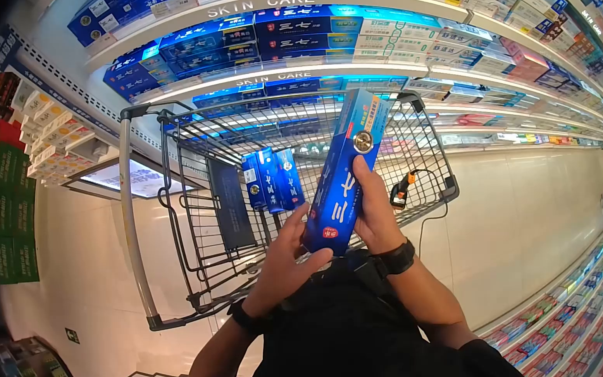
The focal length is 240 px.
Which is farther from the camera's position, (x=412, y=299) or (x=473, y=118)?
(x=473, y=118)

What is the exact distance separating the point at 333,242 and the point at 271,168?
54.4cm

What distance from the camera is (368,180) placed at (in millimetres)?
297

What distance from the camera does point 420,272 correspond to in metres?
0.301

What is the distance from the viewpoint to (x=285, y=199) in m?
0.821

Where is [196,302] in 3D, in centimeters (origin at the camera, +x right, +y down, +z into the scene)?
(-22.0, 22.9, 41.5)

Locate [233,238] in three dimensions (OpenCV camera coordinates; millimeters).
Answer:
(-189, 137, 636)

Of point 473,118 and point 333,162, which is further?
point 473,118

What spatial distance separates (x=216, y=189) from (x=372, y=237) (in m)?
0.467

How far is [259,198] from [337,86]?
446 millimetres

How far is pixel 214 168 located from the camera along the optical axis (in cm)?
67.6

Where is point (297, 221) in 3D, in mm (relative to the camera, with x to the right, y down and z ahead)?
(-6, 46, 327)

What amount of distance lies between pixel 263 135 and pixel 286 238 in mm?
688

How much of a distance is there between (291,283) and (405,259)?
0.158 meters

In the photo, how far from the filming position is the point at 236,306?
298mm

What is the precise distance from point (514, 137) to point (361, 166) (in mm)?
1651

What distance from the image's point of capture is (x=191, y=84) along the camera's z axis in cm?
55.0

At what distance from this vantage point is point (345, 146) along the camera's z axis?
11.79 inches

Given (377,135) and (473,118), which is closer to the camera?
(377,135)

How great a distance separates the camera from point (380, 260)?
0.310 metres

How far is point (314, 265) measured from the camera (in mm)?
298
